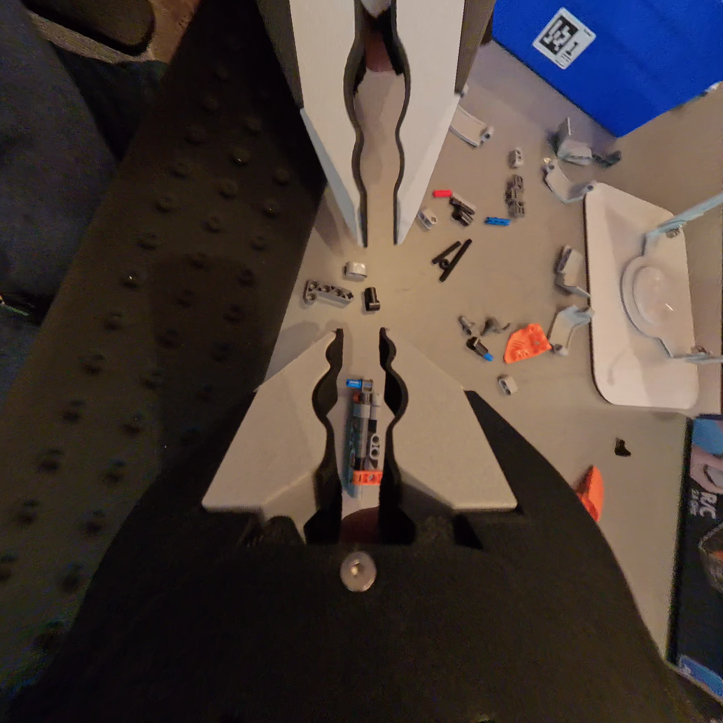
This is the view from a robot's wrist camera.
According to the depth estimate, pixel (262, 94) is 17.9 centimetres from the camera.
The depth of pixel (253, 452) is 7.4 centimetres.
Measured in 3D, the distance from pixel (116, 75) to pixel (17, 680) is 46.4 centimetres.
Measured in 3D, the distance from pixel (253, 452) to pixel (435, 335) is 18.1 centimetres.
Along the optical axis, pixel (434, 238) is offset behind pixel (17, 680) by 11.9 centimetres.
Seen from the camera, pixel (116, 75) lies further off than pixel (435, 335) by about 7.4 centimetres.
